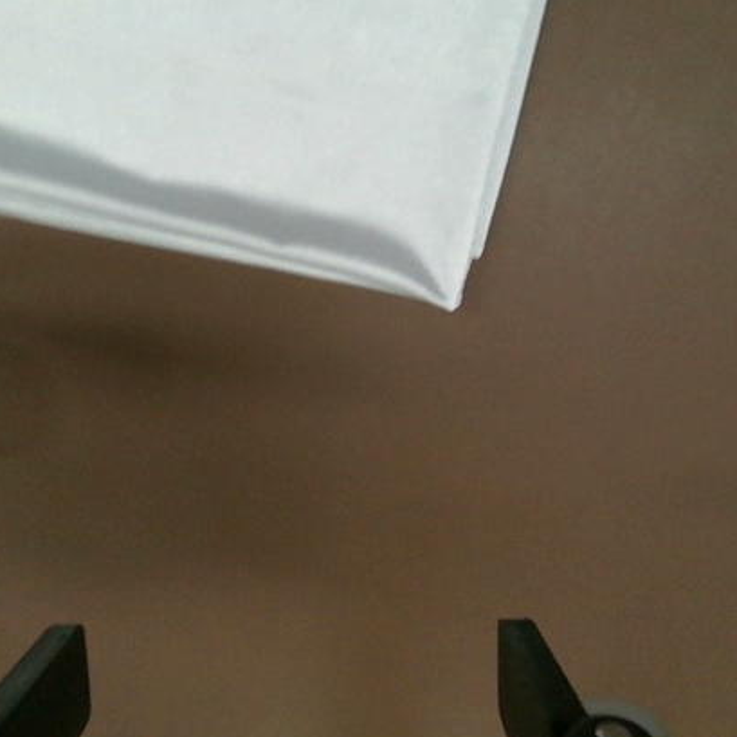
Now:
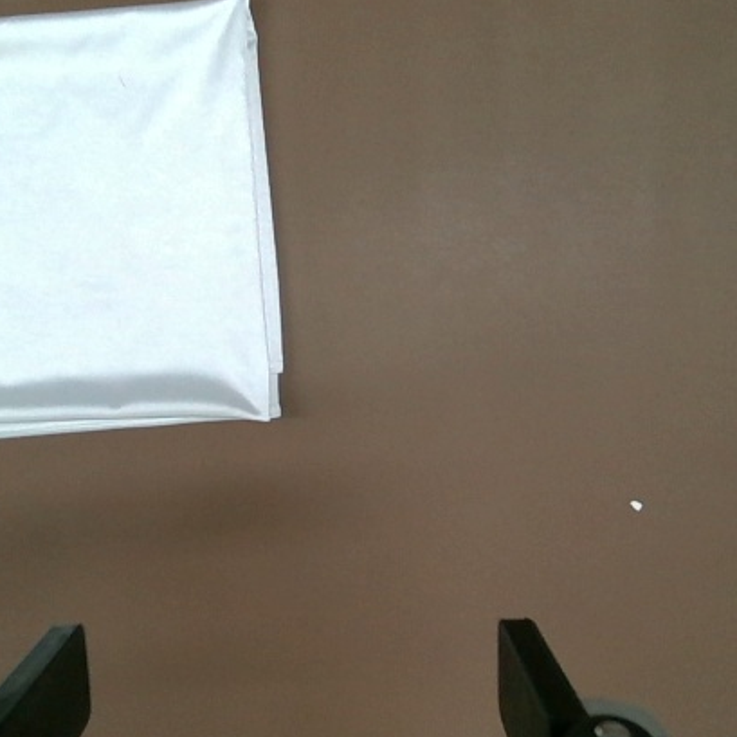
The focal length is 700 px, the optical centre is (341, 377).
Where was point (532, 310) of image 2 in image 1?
out of view
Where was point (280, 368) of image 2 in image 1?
[478, 253]
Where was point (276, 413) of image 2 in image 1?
[458, 303]
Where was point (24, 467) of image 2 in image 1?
[146, 281]
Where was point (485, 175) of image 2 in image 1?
out of view
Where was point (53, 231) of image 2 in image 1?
[256, 2]
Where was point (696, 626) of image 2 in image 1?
out of view
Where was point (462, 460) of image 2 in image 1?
[635, 410]
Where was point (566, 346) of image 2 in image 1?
out of view
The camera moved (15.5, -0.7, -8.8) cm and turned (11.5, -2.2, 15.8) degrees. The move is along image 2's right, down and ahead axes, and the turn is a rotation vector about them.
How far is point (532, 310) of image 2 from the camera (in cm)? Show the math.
In image 1: out of view, so can't triangulate
Depth ≈ 59.3 cm
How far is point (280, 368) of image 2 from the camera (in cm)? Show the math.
In image 1: (478, 253)
Lens distortion: small
With the camera's turn undone = (478, 253) rotated by (-11.5, 2.2, -15.8) degrees = (483, 357)
Parallax in x = 483 - 280 = 203 px
Pixels from centre = 483 - 341 = 142 px
Depth = (focal length · move right - pixels from centre · move ahead) / parallax = (700 · 15.5 - 142 · (-8.8)) / 203 = (10850 - (-1249.6)) / 203 = 12099.6 / 203 = 59.6 cm
